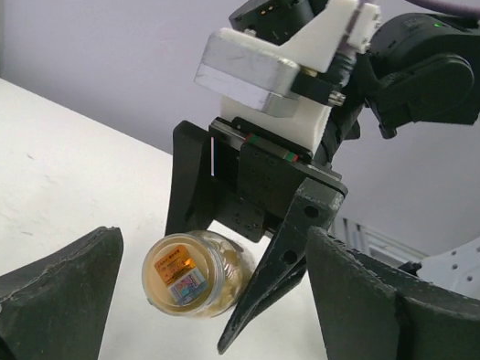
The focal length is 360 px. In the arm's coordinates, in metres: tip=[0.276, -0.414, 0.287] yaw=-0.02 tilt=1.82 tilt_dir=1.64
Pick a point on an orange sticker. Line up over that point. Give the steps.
Orange sticker: pixel (177, 263)
Where the gripper would land: (185, 289)
Error right in the image: about -0.006 m
Error up in the image: about 0.011 m
Image right, in the arm's axes = (cos(yaw), sin(yaw)) = (cos(-0.02), sin(-0.02)) = (1.000, -0.020)
Image up, in the arm's axes = (-sin(yaw), cos(yaw)) = (0.020, 1.000)
Move = error right * image right + error up * image up = -0.006 * (1.000, -0.020) + 0.011 * (0.020, 1.000) = (-0.006, 0.011) m
Goal = tip + move = (0.276, -0.414) + (-0.006, 0.011) = (0.270, -0.403) m
Distance to move = sqrt((-0.006)^2 + 0.011^2) = 0.013 m
Lined up already (within 0.02 m)? 0.013 < 0.02, so yes
